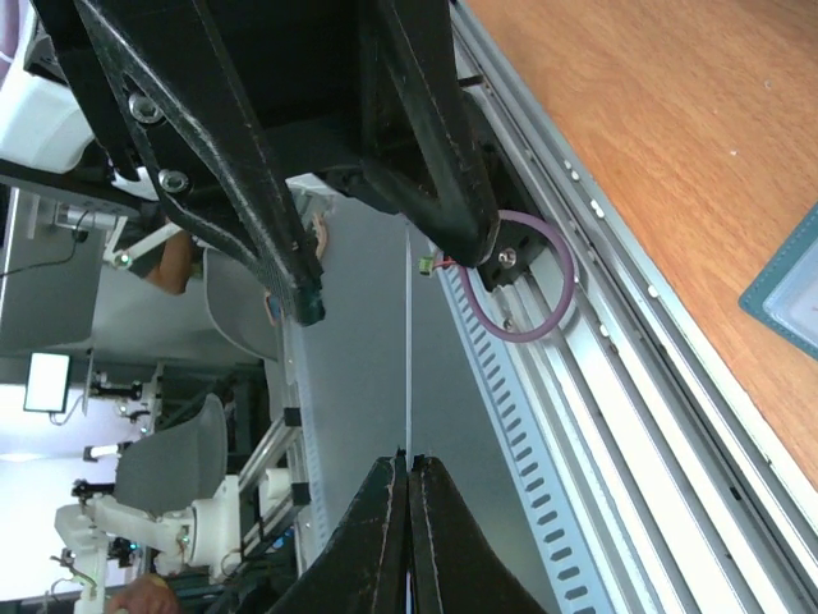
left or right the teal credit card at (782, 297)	right
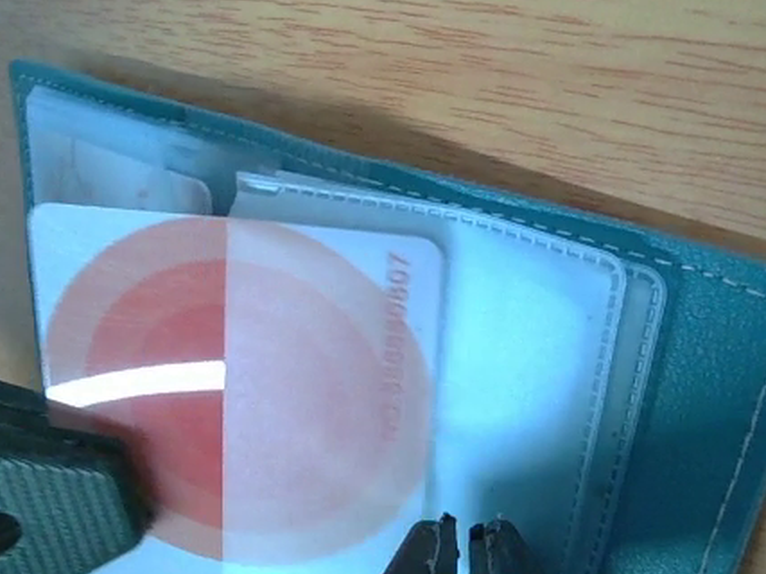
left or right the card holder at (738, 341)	right
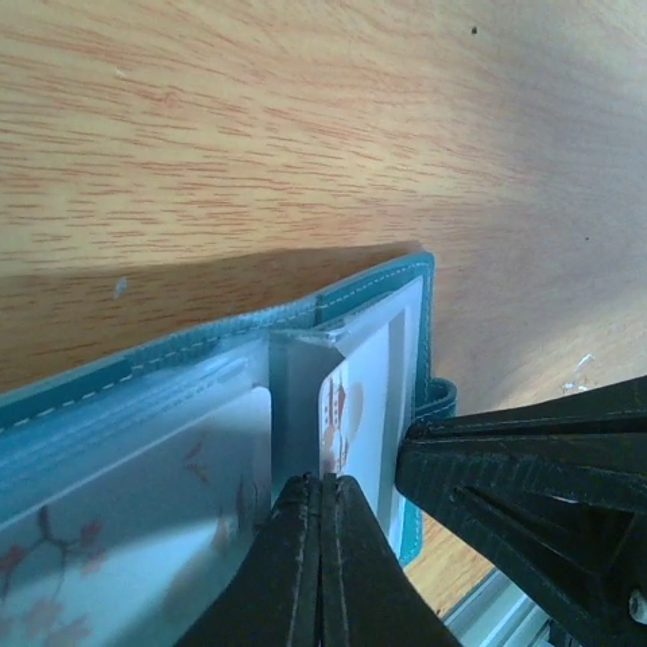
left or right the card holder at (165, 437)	left
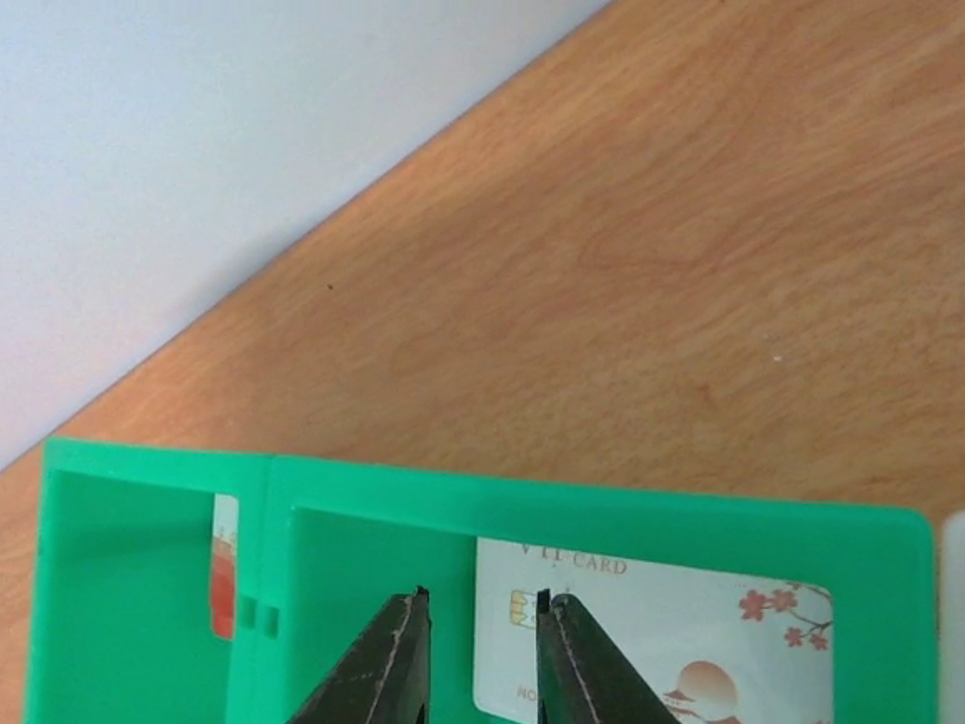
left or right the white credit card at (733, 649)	right
